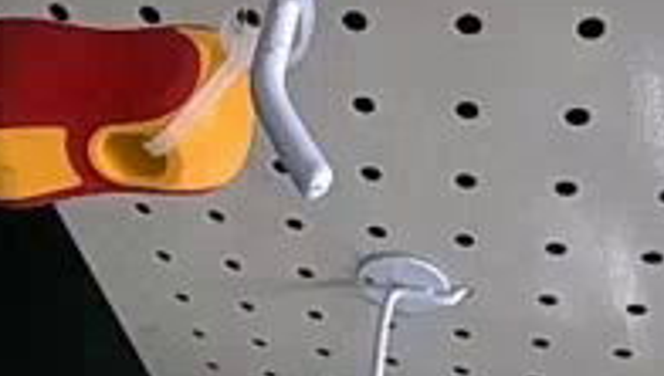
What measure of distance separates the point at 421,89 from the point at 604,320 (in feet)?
0.39

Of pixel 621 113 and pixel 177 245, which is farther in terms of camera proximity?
pixel 177 245

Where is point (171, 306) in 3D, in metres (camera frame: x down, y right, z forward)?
(0.051, -0.070, 0.323)

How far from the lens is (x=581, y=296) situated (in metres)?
0.26

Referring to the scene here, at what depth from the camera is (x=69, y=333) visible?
49.9cm

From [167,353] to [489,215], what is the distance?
191 mm

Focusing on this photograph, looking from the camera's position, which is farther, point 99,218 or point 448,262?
point 99,218

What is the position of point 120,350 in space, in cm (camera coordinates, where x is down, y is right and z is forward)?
(10.7, -14.1, 49.6)

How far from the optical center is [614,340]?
0.892 ft

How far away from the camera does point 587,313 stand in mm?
264

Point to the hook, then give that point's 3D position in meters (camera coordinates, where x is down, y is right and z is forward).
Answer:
[276, 96], at (-0.011, -0.007, 0.084)

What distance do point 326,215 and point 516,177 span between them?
2.59 inches

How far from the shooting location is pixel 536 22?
0.582 ft

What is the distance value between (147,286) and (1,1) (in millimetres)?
144

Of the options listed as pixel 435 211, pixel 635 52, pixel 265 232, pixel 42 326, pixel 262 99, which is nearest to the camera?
pixel 262 99

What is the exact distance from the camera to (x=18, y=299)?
18.70 inches

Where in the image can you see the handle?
[52,116]

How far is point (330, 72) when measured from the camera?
0.666 feet

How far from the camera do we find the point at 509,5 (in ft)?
0.57
